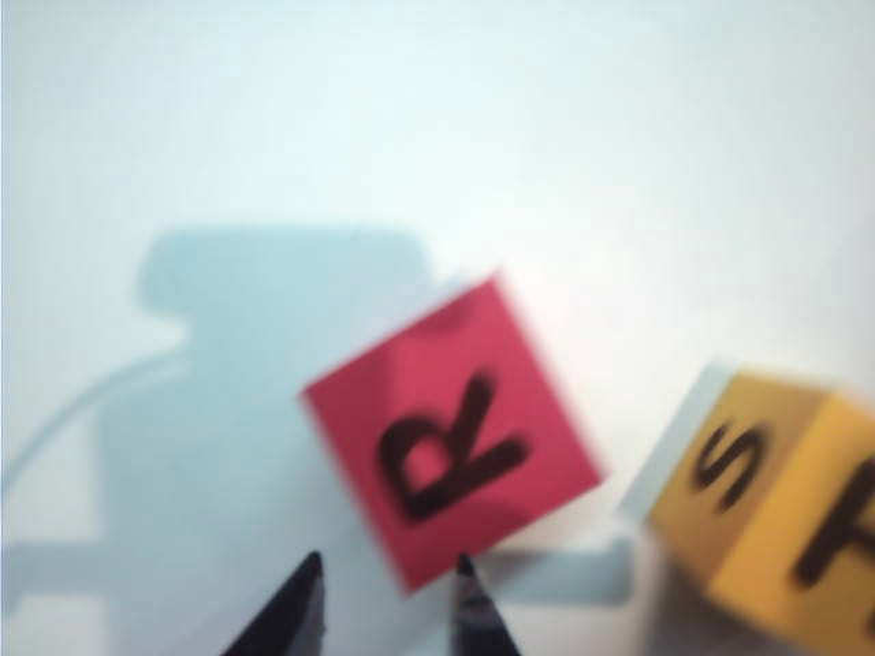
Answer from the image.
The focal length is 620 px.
Would the block at (763,511) remain out ahead of the end effector after it moves 2 centimetres forward? (Y/N)
Y
Left or right of the gripper: the block at (763,511)?
right
